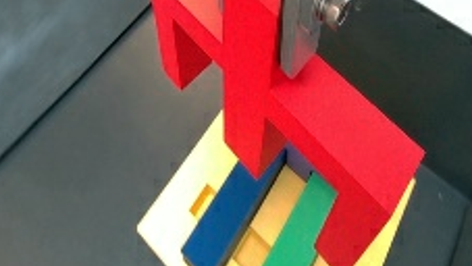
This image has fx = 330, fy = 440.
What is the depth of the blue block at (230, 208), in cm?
33.0
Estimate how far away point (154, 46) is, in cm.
54.0
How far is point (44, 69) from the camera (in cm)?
48.3
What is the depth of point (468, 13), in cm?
42.4
